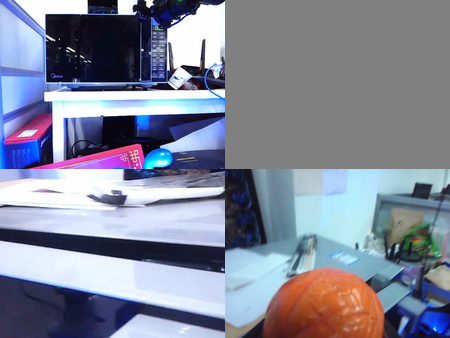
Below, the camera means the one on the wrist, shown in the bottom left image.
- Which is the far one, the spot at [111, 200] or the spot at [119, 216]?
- The spot at [111, 200]
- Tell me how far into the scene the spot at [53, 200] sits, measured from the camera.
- 279 millimetres
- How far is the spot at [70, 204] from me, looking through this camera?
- 263 millimetres
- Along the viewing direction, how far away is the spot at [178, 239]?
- 166 millimetres
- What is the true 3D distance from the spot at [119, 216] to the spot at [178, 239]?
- 71 millimetres
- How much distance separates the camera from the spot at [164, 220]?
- 214 millimetres
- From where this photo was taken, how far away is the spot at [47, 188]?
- 349 millimetres
